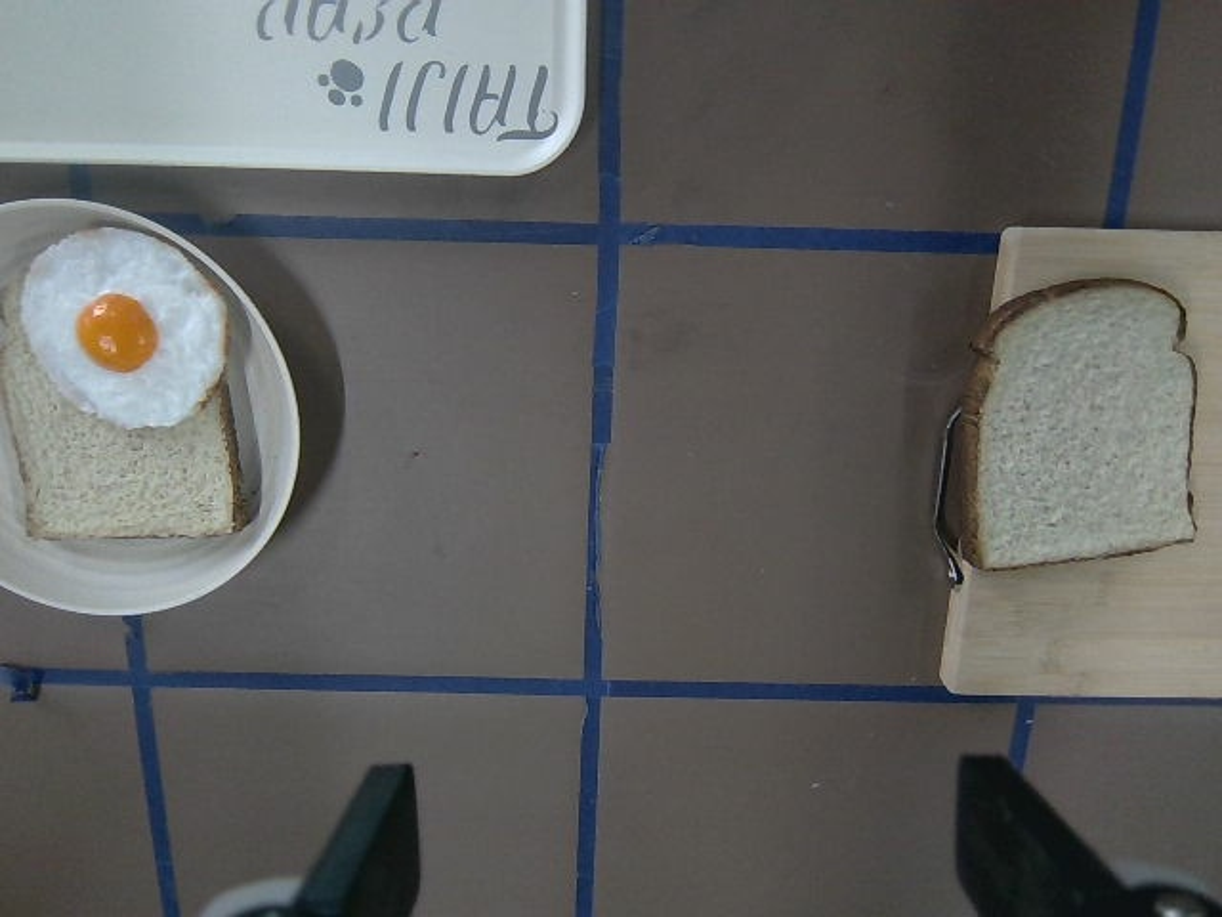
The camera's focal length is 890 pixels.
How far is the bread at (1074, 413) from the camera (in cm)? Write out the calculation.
Real span ≈ 13.3 cm
Edges: (1074, 281), (1074, 558)
Span in pixels = 558 - 281 = 277 px
Distance from the camera = focal length * real span / span in pixels = 890 * 13.3 / 277 = 42.7 cm
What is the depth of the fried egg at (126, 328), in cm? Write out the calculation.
Real span ≈ 9.2 cm
Edges: (53, 244), (195, 407)
Span in pixels = sqrt((195 - 53)^2 + (407 - 244)^2) = 216 px
Distance from the camera = focal length * real span / span in pixels = 890 * 9.2 / 216 = 37.9 cm
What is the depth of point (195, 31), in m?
0.389
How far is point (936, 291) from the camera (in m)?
0.426
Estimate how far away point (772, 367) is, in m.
0.434
